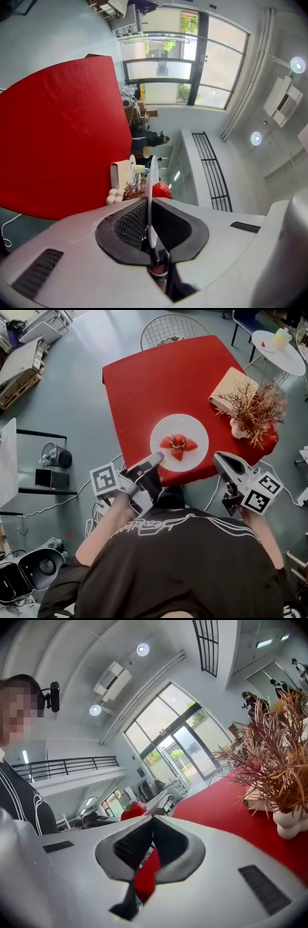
Question: More than 5 m between the camera and pixel (x=200, y=140)?
Answer: no

Question: Give the 3D distance separating pixel (x=85, y=83) and pixel (x=200, y=140). [m]
Answer: about 4.808 m

Question: For this image, is pixel (x=108, y=171) less than 0.6 m away from the camera?
Answer: yes

Question: Could you check which is nearer to the camera, pixel (x=163, y=94) or pixel (x=117, y=142)?
Answer: pixel (x=117, y=142)

